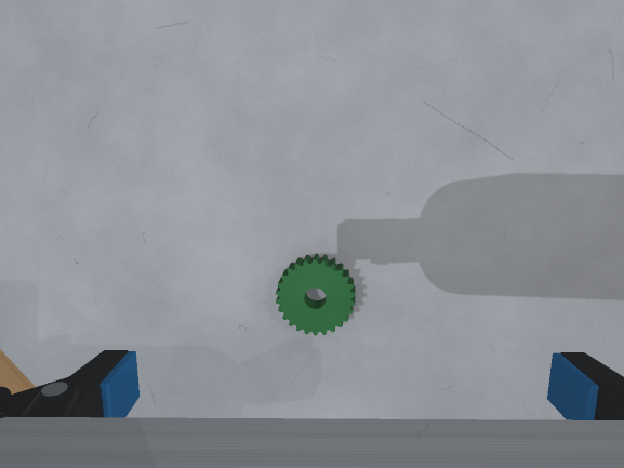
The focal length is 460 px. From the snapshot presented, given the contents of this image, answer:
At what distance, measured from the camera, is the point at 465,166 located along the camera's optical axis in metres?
0.21

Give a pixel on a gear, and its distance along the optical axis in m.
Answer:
(310, 308), 0.222 m

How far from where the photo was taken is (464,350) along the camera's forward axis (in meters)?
0.23

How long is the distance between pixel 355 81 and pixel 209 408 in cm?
18.6

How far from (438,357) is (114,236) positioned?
0.578 feet

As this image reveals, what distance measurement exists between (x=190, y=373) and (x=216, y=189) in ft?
0.33

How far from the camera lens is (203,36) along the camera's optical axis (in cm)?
21.0

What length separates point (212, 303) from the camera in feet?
0.78

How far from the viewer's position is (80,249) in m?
0.24

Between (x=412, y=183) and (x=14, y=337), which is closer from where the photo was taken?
(x=412, y=183)

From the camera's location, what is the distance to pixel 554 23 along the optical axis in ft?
0.65

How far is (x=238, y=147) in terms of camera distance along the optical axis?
219 millimetres

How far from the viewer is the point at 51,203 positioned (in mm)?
234

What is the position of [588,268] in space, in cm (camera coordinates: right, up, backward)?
(13.0, -1.6, -21.8)

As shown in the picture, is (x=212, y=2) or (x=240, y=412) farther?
(x=240, y=412)

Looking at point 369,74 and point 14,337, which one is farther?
point 14,337

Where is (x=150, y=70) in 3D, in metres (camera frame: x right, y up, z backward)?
(-0.075, 0.076, -0.215)

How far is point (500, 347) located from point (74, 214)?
22.5 cm
